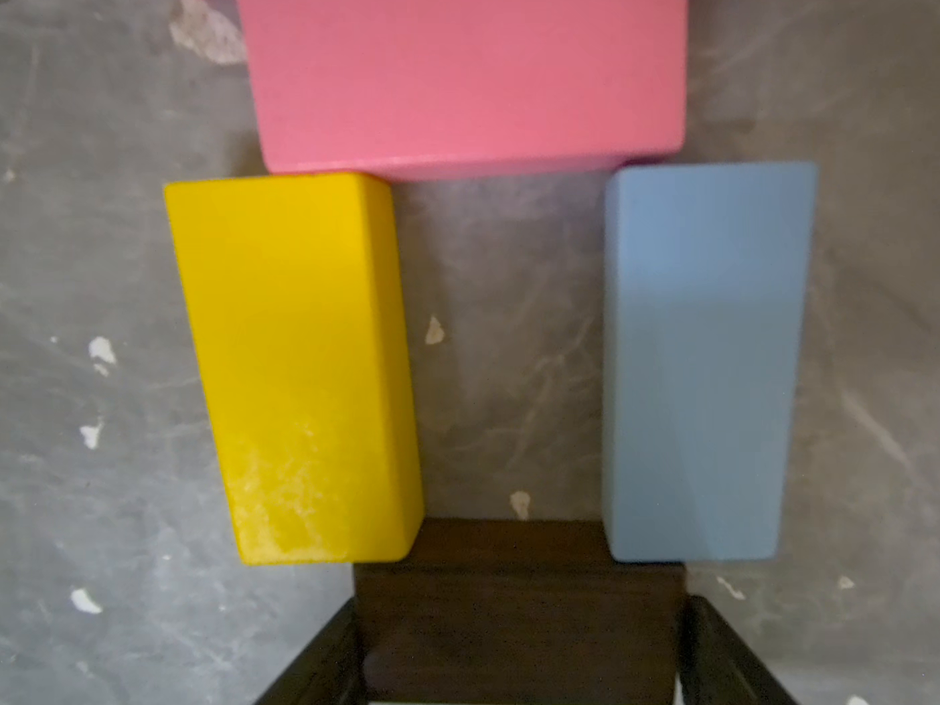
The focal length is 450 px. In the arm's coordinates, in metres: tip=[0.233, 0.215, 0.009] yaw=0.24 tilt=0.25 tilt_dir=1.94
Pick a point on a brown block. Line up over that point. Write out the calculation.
Brown block: pixel (515, 653)
Spot straight below the gripper: (520, 621)
Error right in the image ~ 0.000 m
Error up in the image ~ 0.003 m
Image right, in the arm's axes = (cos(yaw), sin(yaw)) = (cos(0.24), sin(0.24)) = (0.971, 0.238)
Image up, in the arm's axes = (-sin(yaw), cos(yaw)) = (-0.238, 0.971)
Move = error right * image right + error up * image up = 0.000 * (0.971, 0.238) + 0.003 * (-0.238, 0.971) = (-0.001, 0.003) m
Goal = tip + move = (0.233, 0.215) + (-0.001, 0.003) = (0.232, 0.218) m
Length of the move = sqrt((-0.001)**2 + 0.003**2) = 0.003 m
Lined up already (within 0.02 m)? 0.003 < 0.02, so yes
